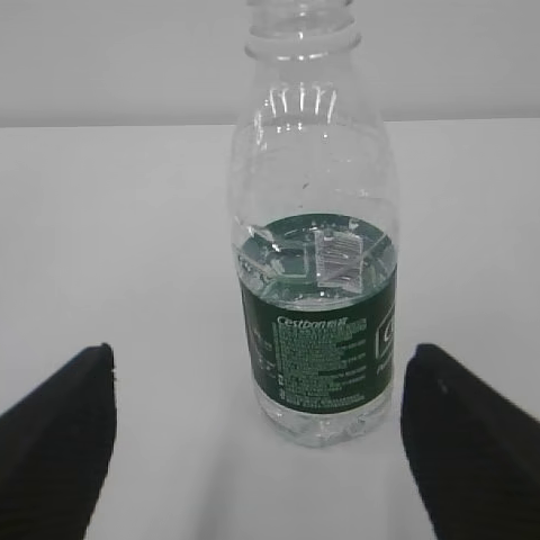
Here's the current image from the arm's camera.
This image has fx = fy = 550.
Is the bottle less than 20 centimetres from where the fingers end? Answer yes or no.

No

